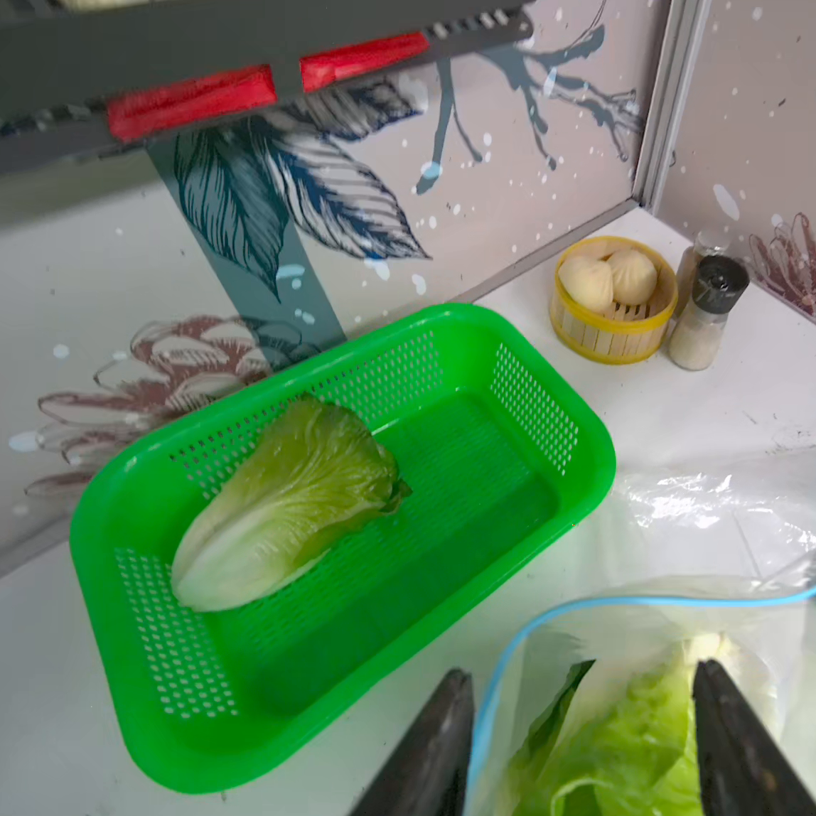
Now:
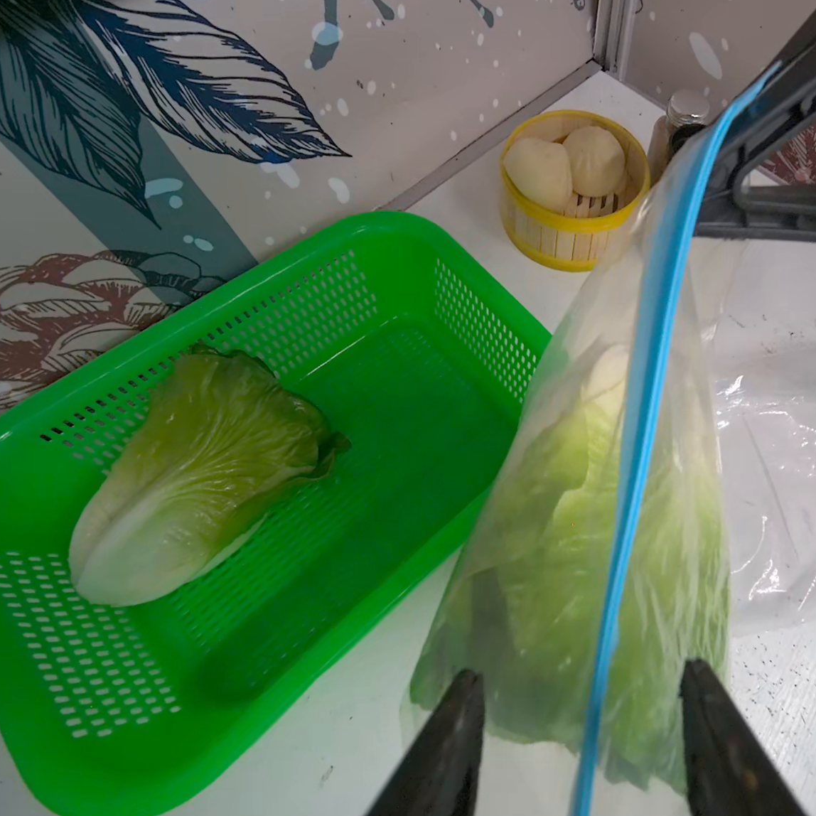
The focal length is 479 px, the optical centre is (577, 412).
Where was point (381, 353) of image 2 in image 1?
[440, 418]
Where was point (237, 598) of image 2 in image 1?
[296, 618]
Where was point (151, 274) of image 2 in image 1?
[264, 337]
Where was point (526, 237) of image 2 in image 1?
[571, 333]
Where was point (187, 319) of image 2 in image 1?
[301, 372]
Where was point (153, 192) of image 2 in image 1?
[282, 275]
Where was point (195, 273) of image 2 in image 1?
[296, 339]
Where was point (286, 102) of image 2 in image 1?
[392, 216]
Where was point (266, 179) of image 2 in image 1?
[366, 272]
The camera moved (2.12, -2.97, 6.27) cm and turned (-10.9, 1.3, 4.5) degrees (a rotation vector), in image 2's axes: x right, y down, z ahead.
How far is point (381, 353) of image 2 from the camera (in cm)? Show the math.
Same point in image 1: (440, 418)
Lens distortion: small
Corrected for the turn = (440, 418) rotated by (10.9, -1.3, -4.5) degrees = (423, 337)
Parallax in x = 423 - 381 = 42 px
Pixels from centre = 423 - 577 = -154 px
Depth = (focal length · move right - pixels from centre · move ahead) / parallax = (479 · 2.12 - (-154) · 6.27) / 42 = (1015.48 - (-965.58)) / 42 = 1981.06 / 42 = 47.2 cm
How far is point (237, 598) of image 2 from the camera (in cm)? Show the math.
Same point in image 1: (296, 618)
Lens distortion: small, but non-square pixels can throw off triangulation
Depth by eye ≈ 36.7 cm
